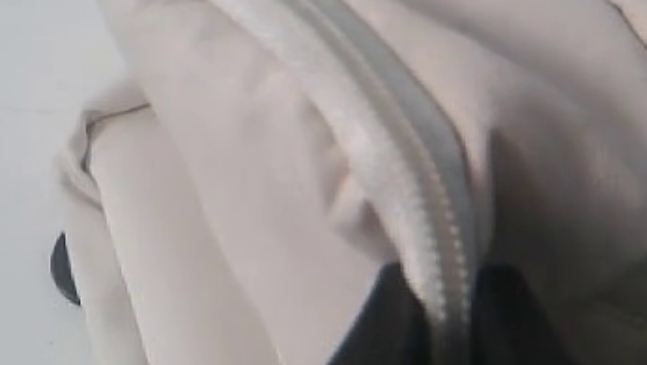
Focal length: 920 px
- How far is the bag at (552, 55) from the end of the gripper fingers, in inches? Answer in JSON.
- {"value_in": 1.6}
